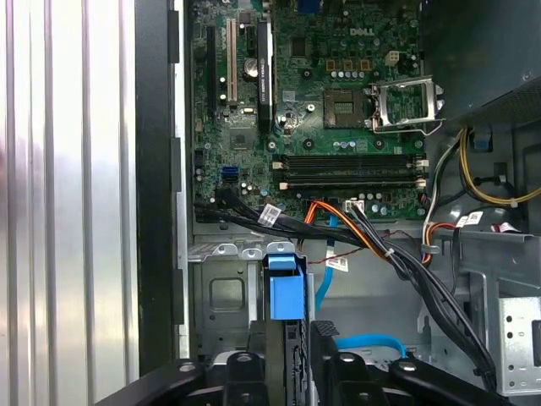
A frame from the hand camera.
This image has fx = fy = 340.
Checking: how far is pixel (198, 290) from my camera right now (millimeters)? Roughly is fine. Number only.
355
Who's closer to the camera, pixel (150, 383) or pixel (43, 354)?
pixel (150, 383)
Say the depth of pixel (196, 228). (in millimeters) Roughly is fine. Number only.
333
In this picture, how far from the camera is pixel (456, 72) (millimeters)? Roughly is fine. Number only.
311
What's the z-distance of pixel (100, 320) from the camera (millimeters)? Roughly is fine. Number only.
356
distance from camera to pixel (44, 83) (millimeters)? Roughly is fine. Number only.
362
Tell me how far it is between pixel (198, 290) and pixel (196, 228). (in millimeters) Roughly is fine. Number only.
70
